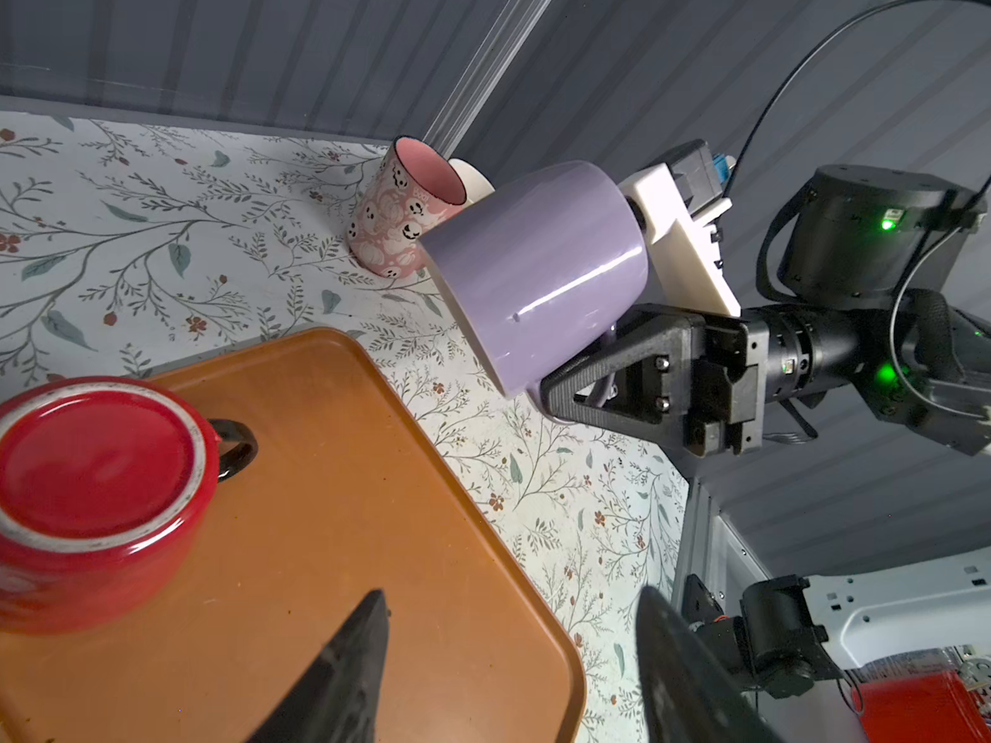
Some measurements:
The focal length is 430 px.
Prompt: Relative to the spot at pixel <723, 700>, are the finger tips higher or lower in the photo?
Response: In the photo, the finger tips appear higher than the spot at pixel <723, 700>.

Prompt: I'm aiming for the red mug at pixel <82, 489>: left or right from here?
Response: Left, judging by the image.

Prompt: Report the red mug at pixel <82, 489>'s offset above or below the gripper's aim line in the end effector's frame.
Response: The up/down move of the end effector in its own frame that lines it up with the red mug at pixel <82, 489> is 1.1 inches down.

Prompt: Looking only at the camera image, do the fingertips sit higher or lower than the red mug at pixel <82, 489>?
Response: The fingertips are lower in the camera image.

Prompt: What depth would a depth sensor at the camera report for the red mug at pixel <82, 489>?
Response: 6.6 inches or so.

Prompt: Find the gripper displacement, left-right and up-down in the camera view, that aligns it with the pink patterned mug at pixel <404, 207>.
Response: Go 4.0 inches to the left and 1.3 inches up.

